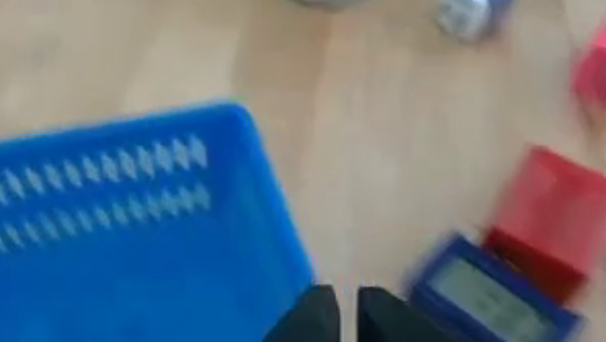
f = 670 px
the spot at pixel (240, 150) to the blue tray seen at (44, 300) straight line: 9.9 centimetres.
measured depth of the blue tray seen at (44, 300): 26.0 centimetres.
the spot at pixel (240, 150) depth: 26.0 centimetres.
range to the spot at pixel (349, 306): 27.4 centimetres.
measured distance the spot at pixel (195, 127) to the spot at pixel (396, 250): 10.4 centimetres.
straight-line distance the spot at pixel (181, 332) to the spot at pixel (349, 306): 6.9 centimetres.
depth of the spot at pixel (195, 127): 26.0 centimetres.
